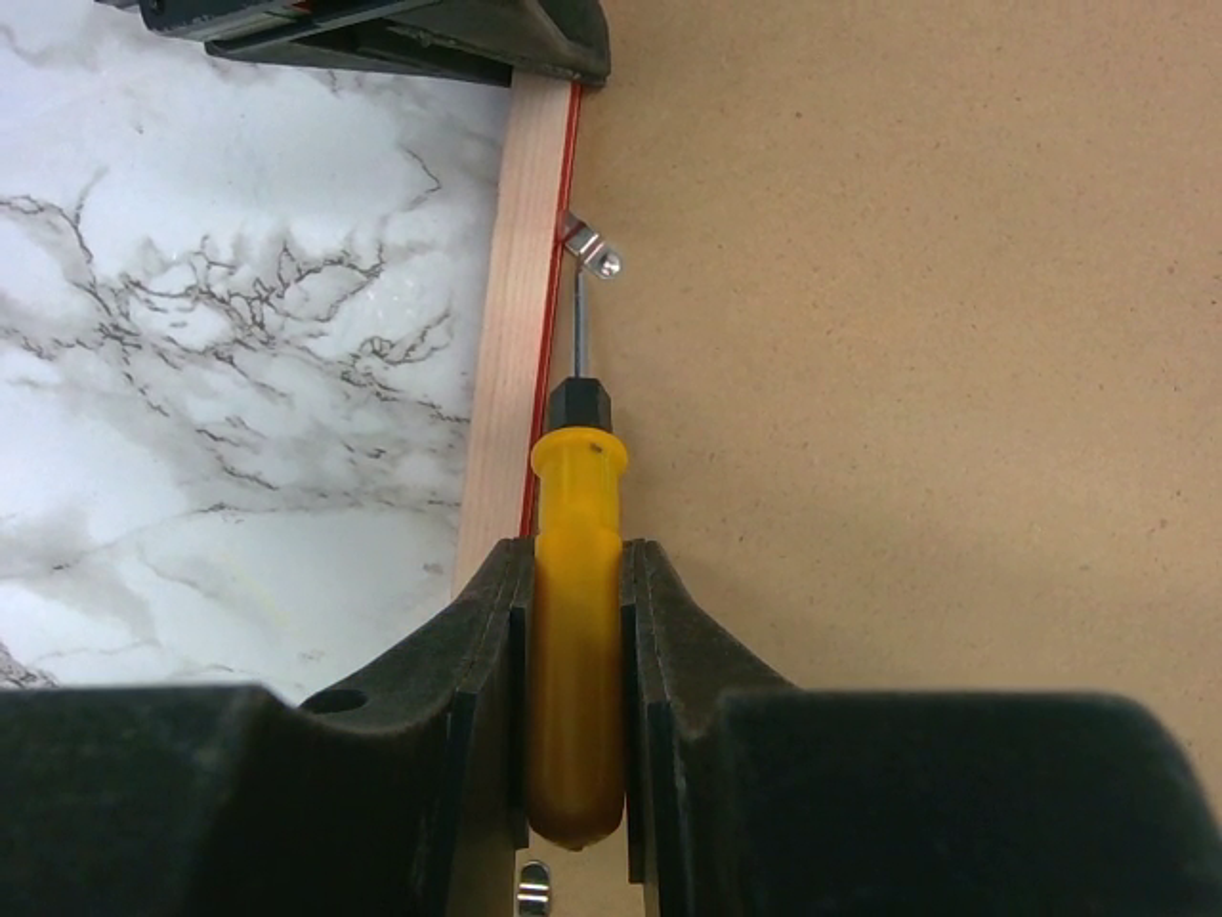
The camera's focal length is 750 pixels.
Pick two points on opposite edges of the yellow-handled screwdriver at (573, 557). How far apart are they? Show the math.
Real size ≈ 1.5 cm
Opposite edges: (534, 557), (618, 558)
Size in pixels = √((618 - 534)² + (558 - 557)²) = 84 px
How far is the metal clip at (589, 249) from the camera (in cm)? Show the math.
Real size ≈ 2.0 cm
Opposite edges: (563, 223), (616, 275)
Size in pixels = √((616 - 563)² + (275 - 223)²) = 74 px
Depth = focal length × real size / size in pixels = 750 × 2.0 / 74 = 20.3 cm
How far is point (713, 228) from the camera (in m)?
0.188
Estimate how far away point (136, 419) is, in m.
0.216
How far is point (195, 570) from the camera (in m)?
0.213
